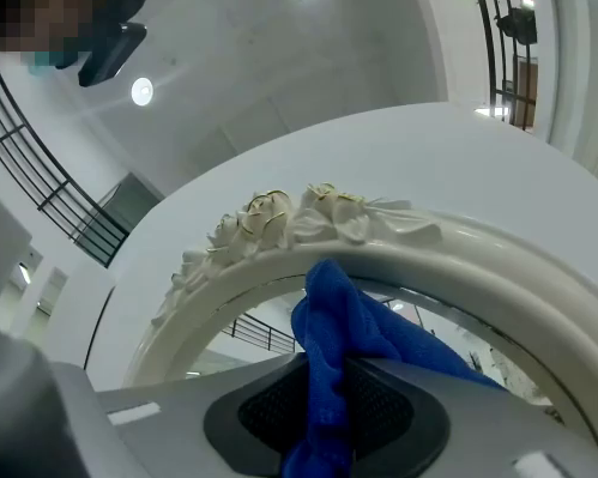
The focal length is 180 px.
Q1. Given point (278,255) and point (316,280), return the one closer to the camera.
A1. point (316,280)

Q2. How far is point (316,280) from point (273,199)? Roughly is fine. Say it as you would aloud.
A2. nine centimetres

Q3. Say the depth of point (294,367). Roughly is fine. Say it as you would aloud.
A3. eight centimetres

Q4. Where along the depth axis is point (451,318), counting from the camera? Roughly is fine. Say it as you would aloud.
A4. nine centimetres

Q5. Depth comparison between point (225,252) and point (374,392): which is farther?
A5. point (225,252)

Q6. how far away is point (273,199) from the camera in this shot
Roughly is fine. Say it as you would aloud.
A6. seventeen centimetres

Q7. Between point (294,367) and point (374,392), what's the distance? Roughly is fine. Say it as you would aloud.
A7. four centimetres

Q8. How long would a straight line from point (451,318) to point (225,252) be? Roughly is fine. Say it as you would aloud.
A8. twenty centimetres

